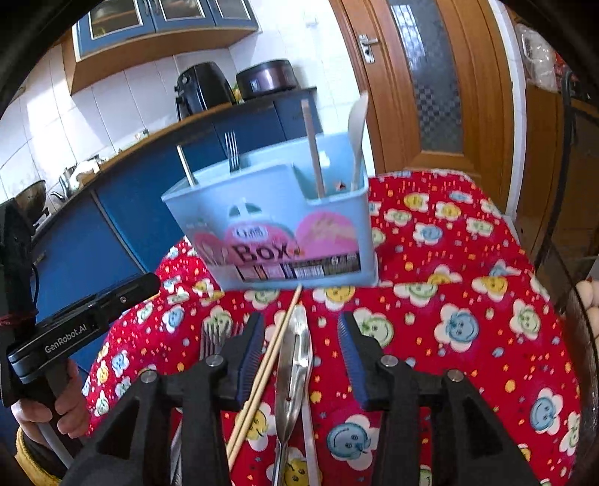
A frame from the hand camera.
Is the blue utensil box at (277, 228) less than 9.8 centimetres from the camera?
No

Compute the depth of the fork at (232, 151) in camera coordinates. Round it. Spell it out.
Twenty centimetres

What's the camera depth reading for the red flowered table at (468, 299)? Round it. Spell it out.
Fifteen centimetres

